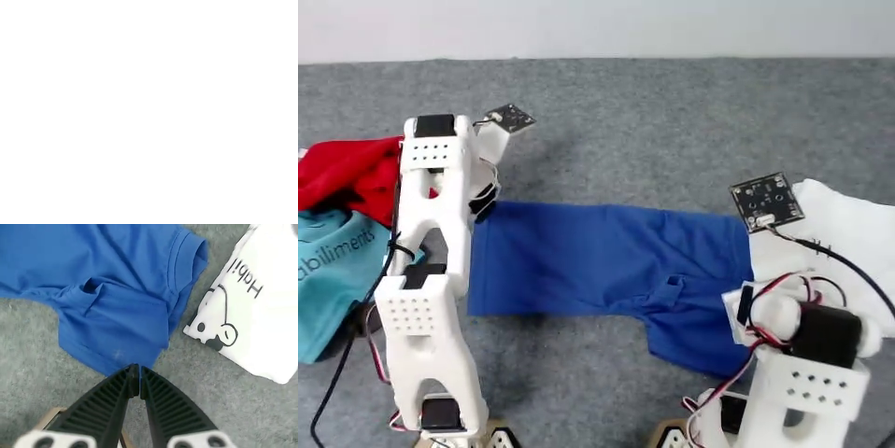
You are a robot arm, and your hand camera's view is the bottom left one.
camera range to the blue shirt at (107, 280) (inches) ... 9.0
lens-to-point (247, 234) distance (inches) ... 10.0
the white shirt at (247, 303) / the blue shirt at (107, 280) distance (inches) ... 6.6
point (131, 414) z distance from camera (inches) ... 10.1
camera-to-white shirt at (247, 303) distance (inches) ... 10.2
